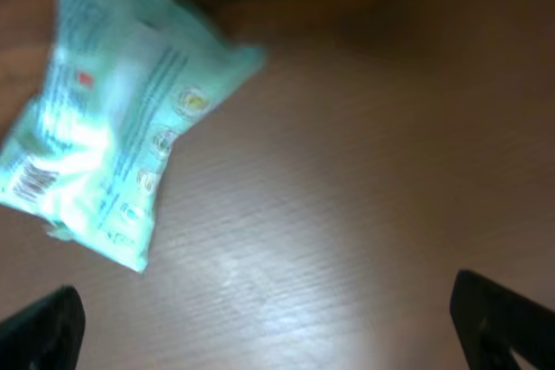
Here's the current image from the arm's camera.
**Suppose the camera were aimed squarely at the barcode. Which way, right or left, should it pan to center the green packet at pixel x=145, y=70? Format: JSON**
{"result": "right"}

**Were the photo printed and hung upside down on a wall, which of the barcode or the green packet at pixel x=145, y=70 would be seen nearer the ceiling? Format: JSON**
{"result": "the barcode"}

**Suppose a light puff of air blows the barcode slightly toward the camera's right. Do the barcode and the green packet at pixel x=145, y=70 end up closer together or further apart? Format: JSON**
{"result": "closer together"}

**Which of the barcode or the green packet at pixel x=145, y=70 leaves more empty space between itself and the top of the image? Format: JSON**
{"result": "the barcode"}

